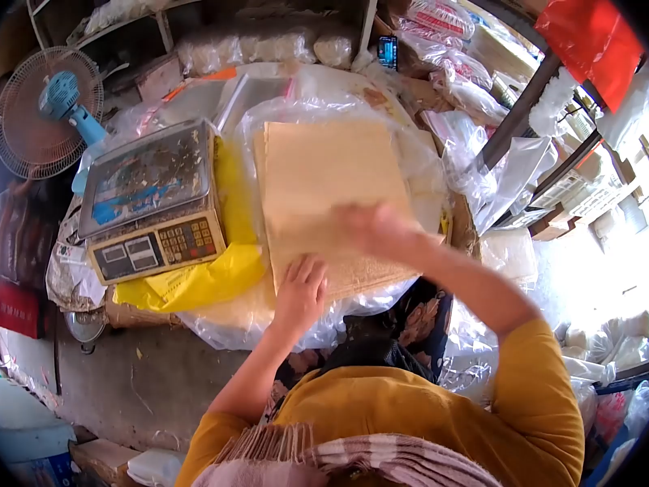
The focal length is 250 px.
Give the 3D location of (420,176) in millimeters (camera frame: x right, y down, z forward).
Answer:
(225, -155, 538)

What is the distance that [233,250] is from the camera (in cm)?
42.8

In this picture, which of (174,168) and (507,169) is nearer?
(507,169)

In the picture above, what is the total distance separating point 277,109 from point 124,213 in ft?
1.39

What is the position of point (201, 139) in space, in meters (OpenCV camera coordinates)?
(-0.258, -0.220, 0.449)

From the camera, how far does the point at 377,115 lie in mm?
601

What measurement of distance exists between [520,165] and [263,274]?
1.724 feet

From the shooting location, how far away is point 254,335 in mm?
428

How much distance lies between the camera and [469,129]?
1.926 feet

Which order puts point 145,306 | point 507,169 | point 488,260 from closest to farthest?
1. point 507,169
2. point 145,306
3. point 488,260

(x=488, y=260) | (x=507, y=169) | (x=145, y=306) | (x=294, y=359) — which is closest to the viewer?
(x=507, y=169)

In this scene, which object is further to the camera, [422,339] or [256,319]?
[422,339]

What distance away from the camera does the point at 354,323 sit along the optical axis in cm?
96.6

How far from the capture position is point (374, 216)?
0.31m

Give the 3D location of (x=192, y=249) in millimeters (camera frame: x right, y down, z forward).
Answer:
(-253, 12, 432)

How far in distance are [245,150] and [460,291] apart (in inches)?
18.70

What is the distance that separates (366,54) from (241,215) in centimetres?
70.5

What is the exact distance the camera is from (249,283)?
0.44 meters

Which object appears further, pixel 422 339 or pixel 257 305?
pixel 422 339

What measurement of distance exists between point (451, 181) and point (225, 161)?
519mm

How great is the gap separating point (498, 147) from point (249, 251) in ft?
1.81

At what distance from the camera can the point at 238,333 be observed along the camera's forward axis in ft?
1.42

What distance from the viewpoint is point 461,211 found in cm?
49.7
